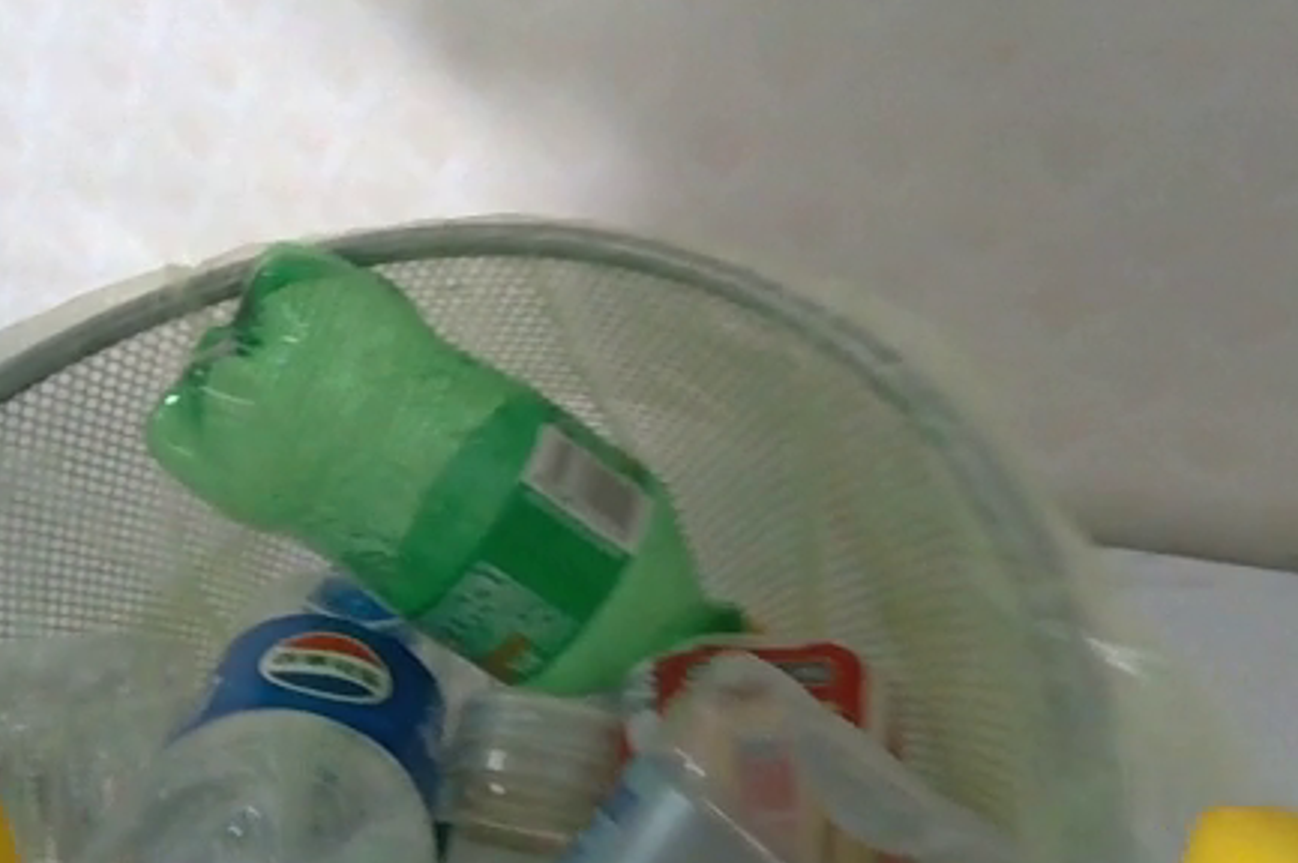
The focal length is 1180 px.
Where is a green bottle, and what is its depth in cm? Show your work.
Position in the image: (322, 421)
Opposite edges: (385, 600), (536, 391)
Span in the image = sqrt((536 - 385)**2 + (600 - 391)**2) = 258 px
True span ~ 5.5 cm
Distance = focal length * true span / span in the image = 1180 * 5.5 / 258 = 25.2 cm
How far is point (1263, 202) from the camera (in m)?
0.388
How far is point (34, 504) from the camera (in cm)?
27.5
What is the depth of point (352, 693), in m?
0.234
